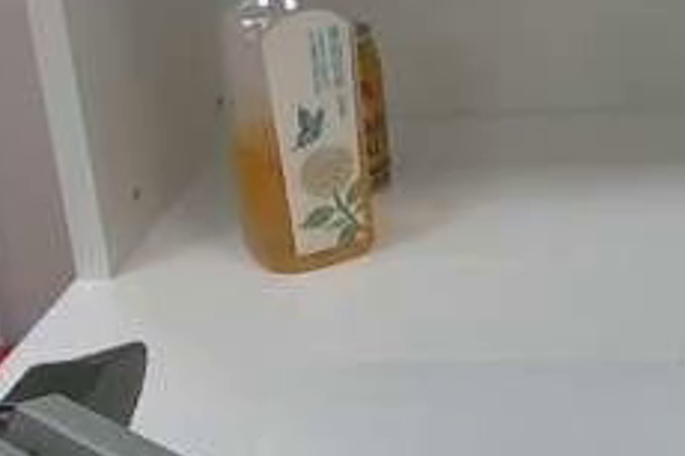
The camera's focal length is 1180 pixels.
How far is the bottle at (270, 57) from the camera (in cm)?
55.3
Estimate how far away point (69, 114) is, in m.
0.561
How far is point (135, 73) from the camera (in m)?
0.629
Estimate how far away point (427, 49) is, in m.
0.771
